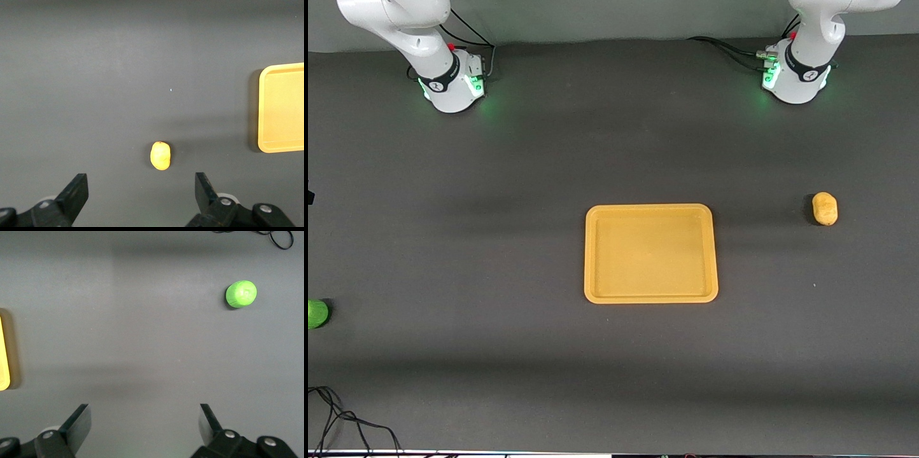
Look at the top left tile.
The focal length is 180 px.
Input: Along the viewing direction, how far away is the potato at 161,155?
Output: 54 cm
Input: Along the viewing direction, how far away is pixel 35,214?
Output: 10 cm
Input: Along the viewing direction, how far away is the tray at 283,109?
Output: 55 cm
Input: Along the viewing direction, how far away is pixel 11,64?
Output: 54 cm
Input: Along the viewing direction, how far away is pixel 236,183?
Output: 60 cm
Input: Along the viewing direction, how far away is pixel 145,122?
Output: 57 cm
